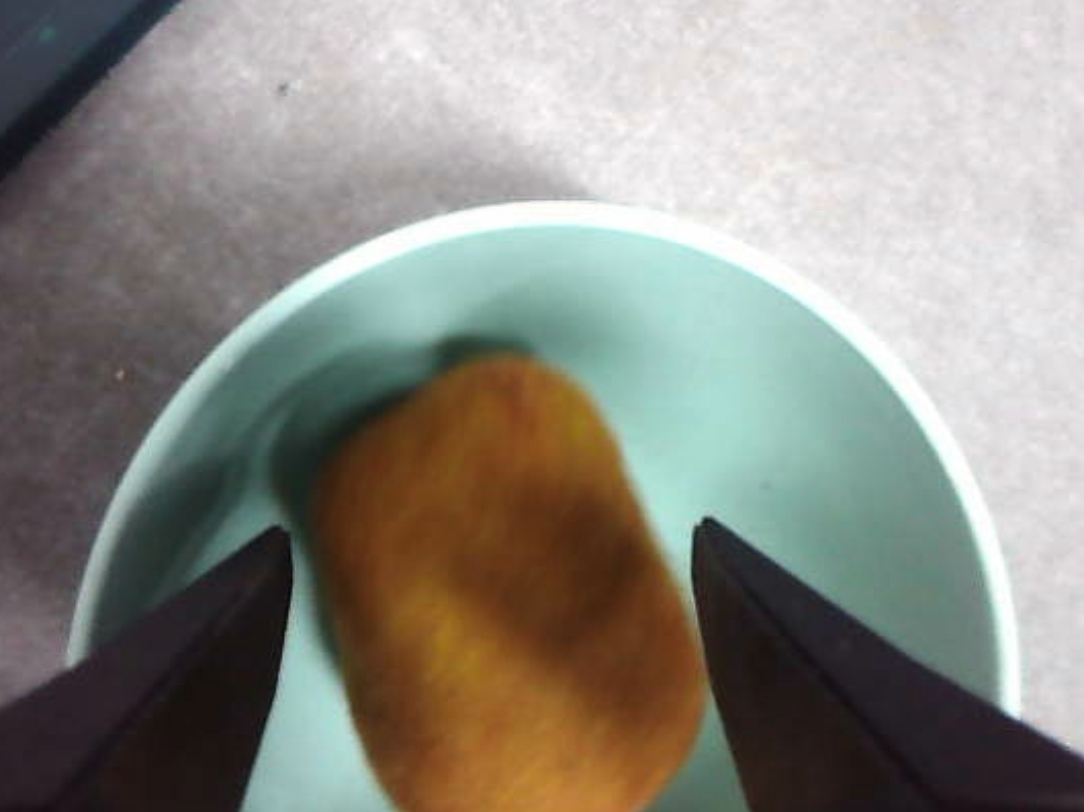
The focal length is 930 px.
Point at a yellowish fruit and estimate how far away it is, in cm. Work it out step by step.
Location: (502, 594)
Opposite edges: (339, 670), (658, 542)
Size in pixels = √((658 − 339)² + (670 − 542)²) = 344 px
Actual size ≈ 5.0 cm
Distance from the camera = focal length × actual size / size in pixels = 930 × 5.0 / 344 = 13.5 cm
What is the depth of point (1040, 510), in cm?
19.1
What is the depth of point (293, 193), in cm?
17.3
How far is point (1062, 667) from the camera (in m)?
0.187
